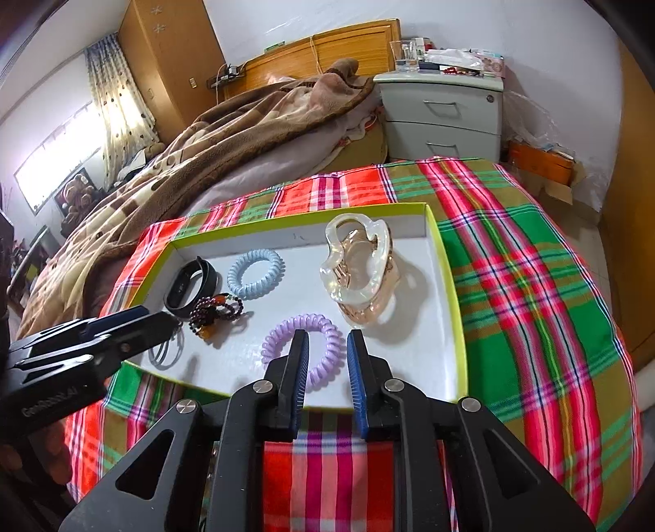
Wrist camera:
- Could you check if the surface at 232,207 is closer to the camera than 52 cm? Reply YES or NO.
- YES
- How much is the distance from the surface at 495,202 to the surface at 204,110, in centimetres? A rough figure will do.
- About 205 cm
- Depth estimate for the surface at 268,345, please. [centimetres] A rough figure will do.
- About 16 cm
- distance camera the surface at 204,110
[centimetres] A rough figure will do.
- About 147 cm
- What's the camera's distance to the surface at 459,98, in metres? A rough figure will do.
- About 0.51 m
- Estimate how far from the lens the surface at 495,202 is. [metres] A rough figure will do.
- About 0.21 m
